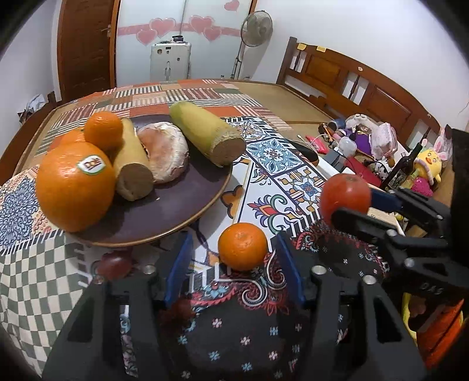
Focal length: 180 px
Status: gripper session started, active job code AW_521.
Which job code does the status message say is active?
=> The active job code is AW_521.
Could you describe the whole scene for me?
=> A table covered with a patchwork-patterned cloth holds a brown dish of round and long fruit, with a single orange fruit sitting beside it. Black mechanical parts reach in from the right and bottom, near a round reddish object. Behind the table there is a wooden door, a fan, and a wooden-framed piece of furniture with colourful items next to it.
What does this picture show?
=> It shows a table with a patterned cloth, a dark brown dish piled with fruit, a round orange fruit in the middle, and black gripper parts in the foreground.
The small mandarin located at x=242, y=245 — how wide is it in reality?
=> 33 mm
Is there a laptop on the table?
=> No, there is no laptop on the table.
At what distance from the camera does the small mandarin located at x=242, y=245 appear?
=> 109 mm
